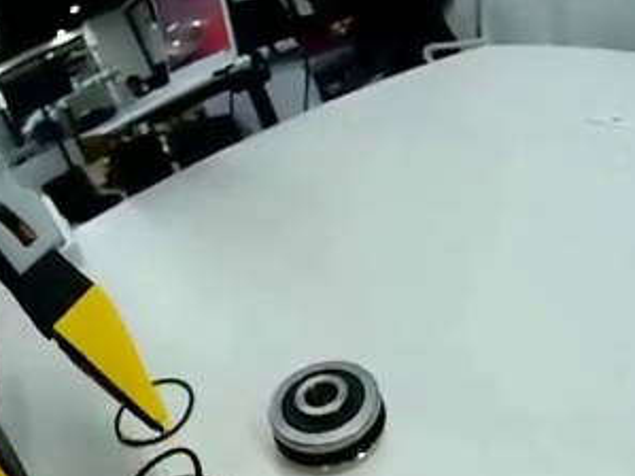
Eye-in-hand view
the point at (81,9) distance to camera (inches) ... 168.0
relative depth the point at (319,120) wrt the point at (559,453) (inches) ... 21.1
the point at (521,262) range from camera (inches) ... 9.1
